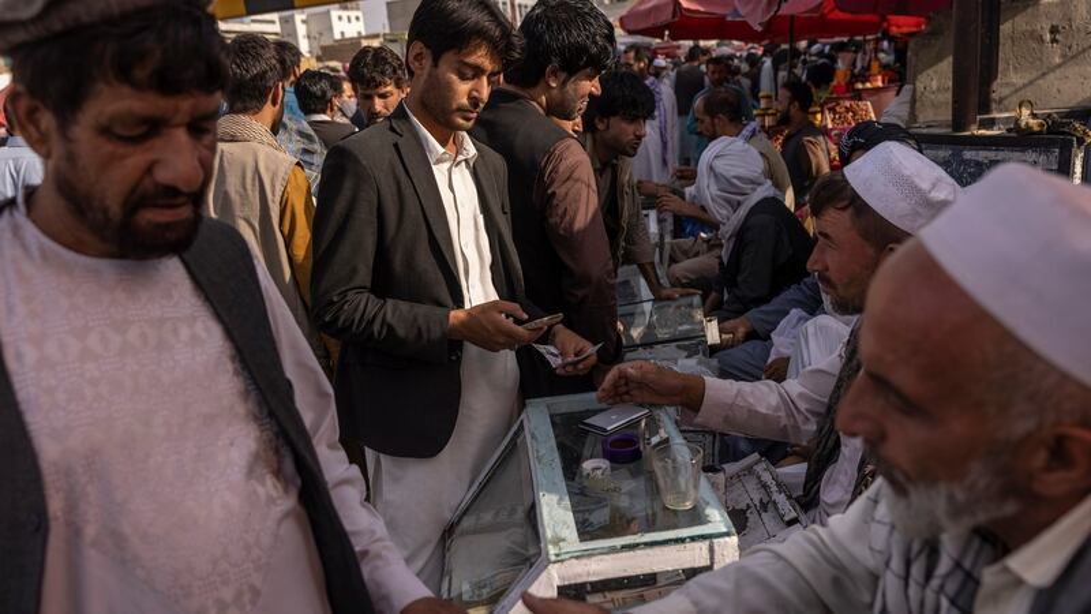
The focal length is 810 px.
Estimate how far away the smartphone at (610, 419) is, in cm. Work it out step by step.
Edges: (587, 430), (645, 407)
Real size across the line of sight ≈ 17.2 cm
Apparent size = √((645 − 587)² + (430 − 407)²) = 62 px
Distance from the camera = focal length × real size ÷ apparent size = 810 × 17.2 ÷ 62 = 224.7 cm
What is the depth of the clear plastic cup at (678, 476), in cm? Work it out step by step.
Edges: (675, 443), (675, 511)
Real size across the line of sight ≈ 15.4 cm
Apparent size = 511 − 443 = 68 px
Distance from the camera = focal length × real size ÷ apparent size = 810 × 15.4 ÷ 68 = 183.4 cm
